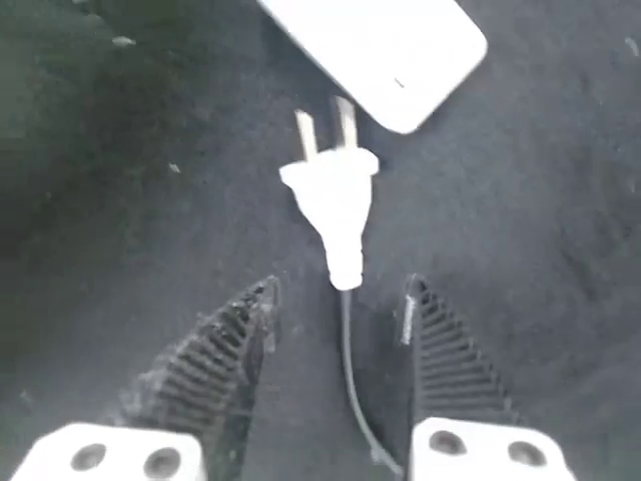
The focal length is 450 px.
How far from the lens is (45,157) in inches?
5.02

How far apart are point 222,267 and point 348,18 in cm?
7.6

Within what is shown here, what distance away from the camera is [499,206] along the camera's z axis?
5.23 inches

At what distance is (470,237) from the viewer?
135mm

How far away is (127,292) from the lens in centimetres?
13.8

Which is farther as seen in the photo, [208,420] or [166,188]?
[166,188]

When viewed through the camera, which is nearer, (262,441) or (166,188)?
(166,188)

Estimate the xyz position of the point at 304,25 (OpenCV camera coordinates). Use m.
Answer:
(-0.002, -0.047, 0.104)

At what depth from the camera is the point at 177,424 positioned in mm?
80

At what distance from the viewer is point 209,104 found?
12.5 cm

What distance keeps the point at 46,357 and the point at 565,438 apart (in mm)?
171

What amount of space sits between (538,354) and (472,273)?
3.6cm

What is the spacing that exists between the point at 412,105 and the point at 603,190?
0.068 metres

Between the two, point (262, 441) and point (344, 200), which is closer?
point (344, 200)

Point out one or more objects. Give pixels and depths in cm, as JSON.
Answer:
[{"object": "plug", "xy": [336, 195], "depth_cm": 12.8}]

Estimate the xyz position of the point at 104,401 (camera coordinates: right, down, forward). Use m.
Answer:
(-0.068, 0.054, 0.148)

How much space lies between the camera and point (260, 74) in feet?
0.403

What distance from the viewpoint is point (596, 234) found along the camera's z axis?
0.444ft
